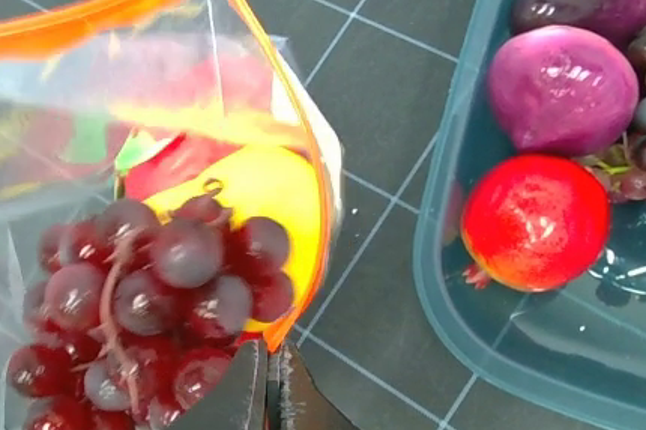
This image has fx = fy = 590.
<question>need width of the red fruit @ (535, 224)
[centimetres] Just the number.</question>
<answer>7.6</answer>
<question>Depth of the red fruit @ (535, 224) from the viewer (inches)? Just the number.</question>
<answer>11.8</answer>
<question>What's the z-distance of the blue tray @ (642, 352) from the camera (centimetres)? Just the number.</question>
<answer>34.2</answer>
